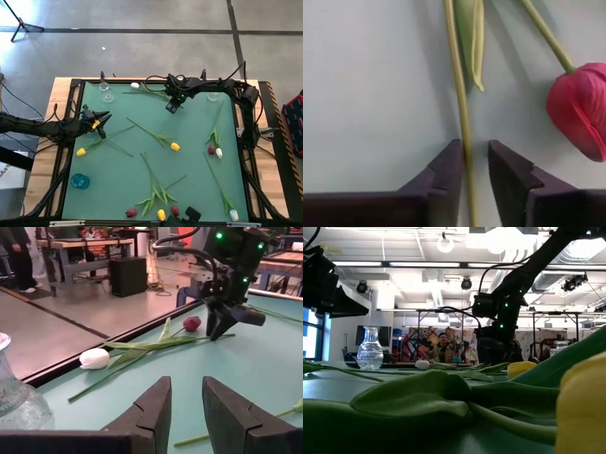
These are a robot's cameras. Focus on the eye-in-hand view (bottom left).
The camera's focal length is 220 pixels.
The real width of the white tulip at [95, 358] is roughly 4.6 centimeters.
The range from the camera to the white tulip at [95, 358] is 35.1 centimeters.
